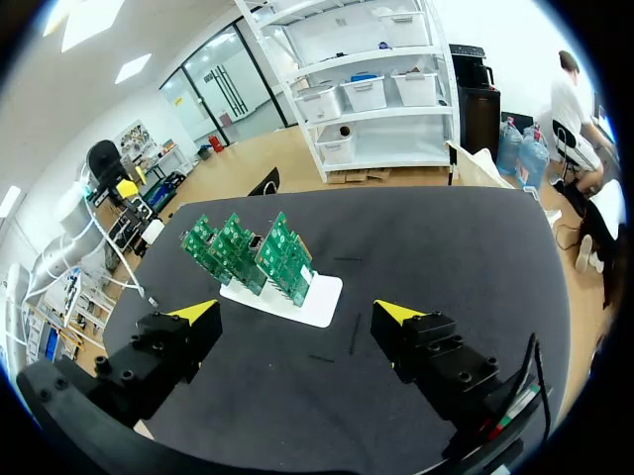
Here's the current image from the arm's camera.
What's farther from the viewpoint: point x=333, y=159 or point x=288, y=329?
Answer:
Point x=333, y=159 is the more distant one.
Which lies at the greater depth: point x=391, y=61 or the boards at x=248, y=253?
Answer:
Point x=391, y=61 is farther.
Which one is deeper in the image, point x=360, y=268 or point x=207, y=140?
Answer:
Looks like point x=207, y=140.
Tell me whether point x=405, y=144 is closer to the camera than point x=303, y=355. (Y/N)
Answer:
N
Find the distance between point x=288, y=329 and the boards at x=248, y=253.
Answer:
roughly 125 mm
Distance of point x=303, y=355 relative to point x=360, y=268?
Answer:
Best guess: 153 mm.
